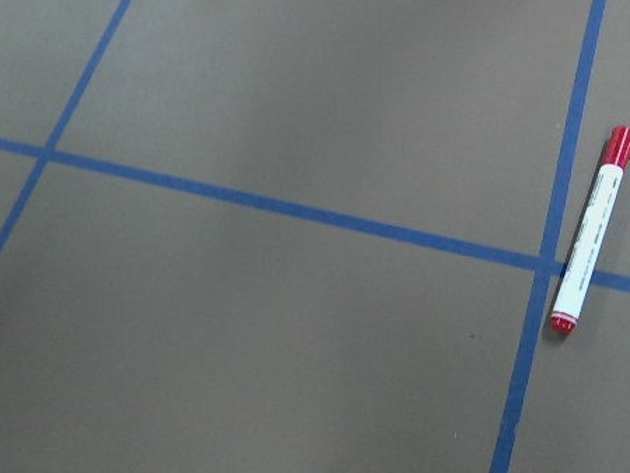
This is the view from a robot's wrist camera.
For this image, determine the depth of the spot at (528, 406). Roughly 15.0 inches.
What's the camera's distance to the spot at (478, 3)? Approximately 19.6 inches.
In this picture, how far from the camera is the spot at (325, 167)? The depth is 18.8 inches.
Give me the range from the camera to the spot at (143, 406). It's roughly 17.3 inches from the lens.
